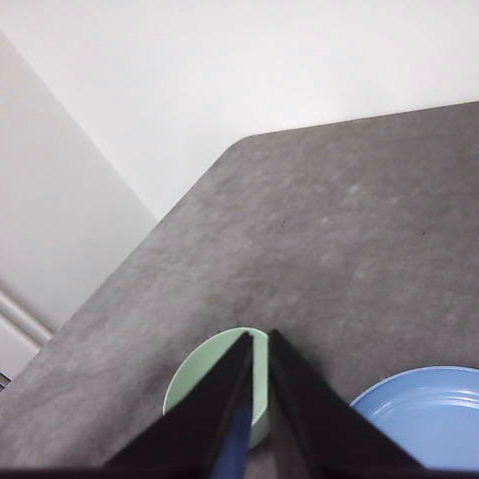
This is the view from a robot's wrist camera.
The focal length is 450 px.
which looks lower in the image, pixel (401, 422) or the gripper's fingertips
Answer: Pixel (401, 422).
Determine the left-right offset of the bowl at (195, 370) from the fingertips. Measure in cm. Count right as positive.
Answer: -7.6
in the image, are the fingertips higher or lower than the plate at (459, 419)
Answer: Higher.
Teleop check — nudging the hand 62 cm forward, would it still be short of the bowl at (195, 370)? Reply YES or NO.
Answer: NO.
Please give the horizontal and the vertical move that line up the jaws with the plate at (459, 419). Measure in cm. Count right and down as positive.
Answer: +16.6, +20.3
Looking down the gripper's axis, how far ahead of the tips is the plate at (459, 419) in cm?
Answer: 19.0
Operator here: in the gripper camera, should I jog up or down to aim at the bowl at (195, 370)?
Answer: down
